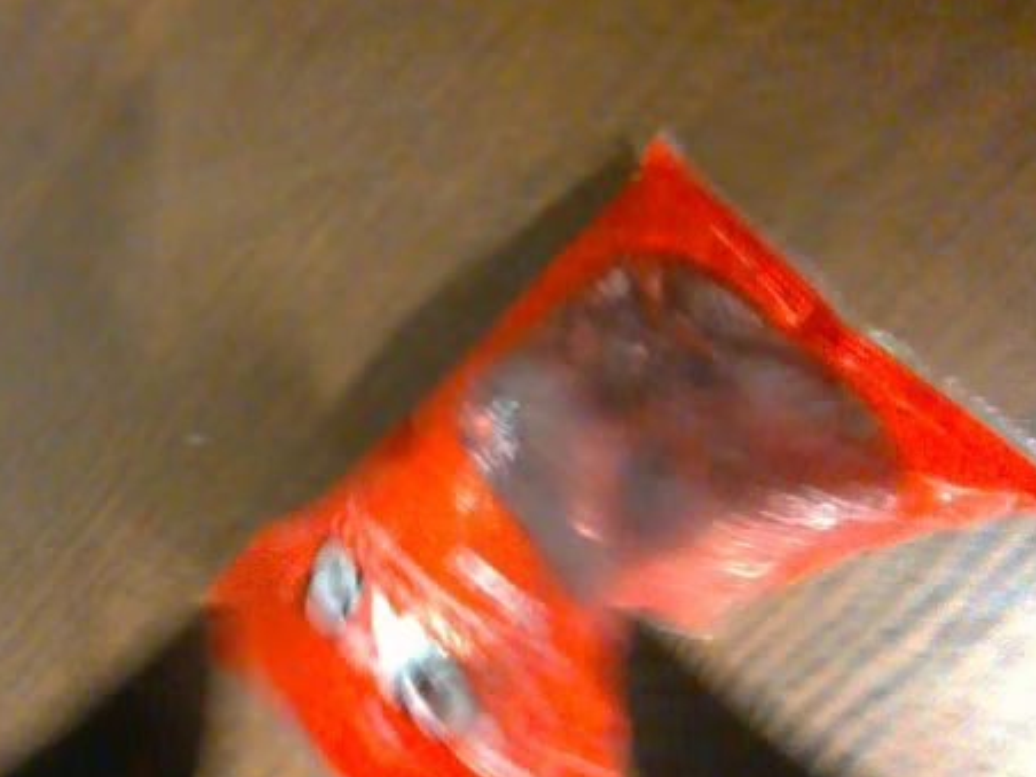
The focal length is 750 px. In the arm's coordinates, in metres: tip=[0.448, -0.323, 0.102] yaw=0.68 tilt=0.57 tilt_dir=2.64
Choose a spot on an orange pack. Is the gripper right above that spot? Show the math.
Orange pack: pixel (677, 443)
Spot straight below the gripper: (501, 545)
Offset right in the image ≈ 0.042 m
Offset up in the image ≈ 0.025 m
Image right, in the arm's axes = (cos(yaw), sin(yaw)) = (cos(0.68), sin(0.68)) = (0.778, 0.629)
Image up, in the arm's axes = (-sin(yaw), cos(yaw)) = (-0.629, 0.778)
Move = offset right × image right + offset up × image up = 0.042 × (0.778, 0.629) + 0.025 × (-0.629, 0.778) = (0.017, 0.046) m
Goal = tip + move = (0.448, -0.323) + (0.017, 0.046) = (0.465, -0.277) m
Length of the move = √(0.017² + 0.046²) = 0.049 m
Lined up (within 0.02 m)? 0.049 ≥ 0.02, so no
